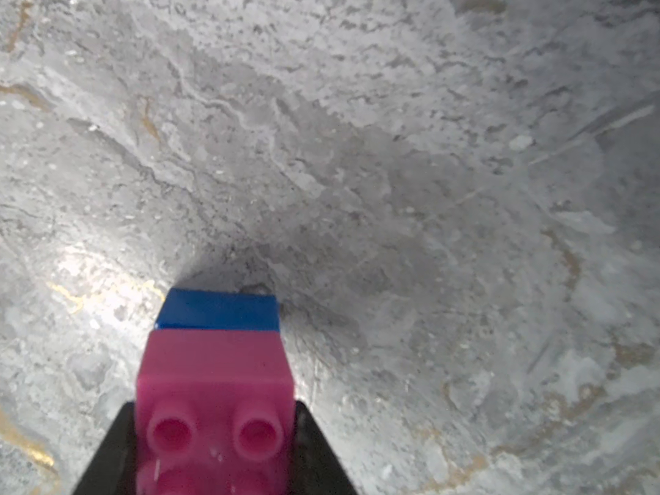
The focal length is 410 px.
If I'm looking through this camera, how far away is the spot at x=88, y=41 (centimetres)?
approximately 8.8 centimeters
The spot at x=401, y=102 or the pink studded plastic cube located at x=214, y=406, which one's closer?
the pink studded plastic cube located at x=214, y=406
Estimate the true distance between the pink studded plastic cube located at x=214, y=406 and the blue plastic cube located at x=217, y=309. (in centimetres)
approximately 2.9 centimeters
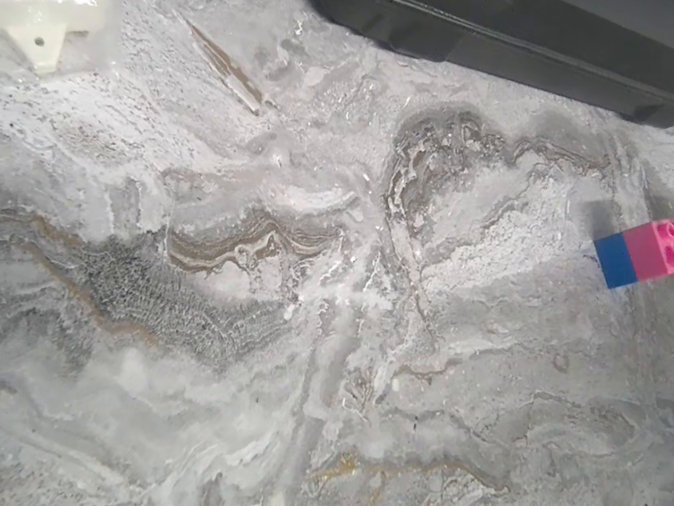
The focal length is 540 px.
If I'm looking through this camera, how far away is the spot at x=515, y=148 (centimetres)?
approximately 35.3 centimeters
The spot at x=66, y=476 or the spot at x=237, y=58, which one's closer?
the spot at x=66, y=476
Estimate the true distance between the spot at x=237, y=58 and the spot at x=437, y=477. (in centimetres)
approximately 20.8 centimeters
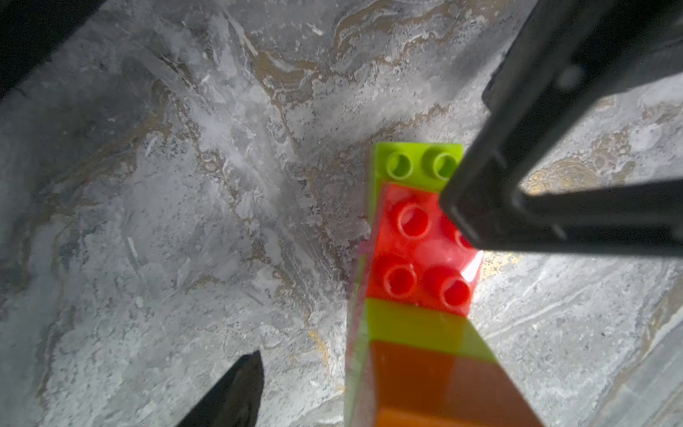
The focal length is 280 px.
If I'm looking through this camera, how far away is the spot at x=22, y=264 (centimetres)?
approximately 14.2 centimeters
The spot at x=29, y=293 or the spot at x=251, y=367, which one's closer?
the spot at x=251, y=367
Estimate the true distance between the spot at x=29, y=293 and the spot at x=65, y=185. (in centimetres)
approximately 5.4 centimeters
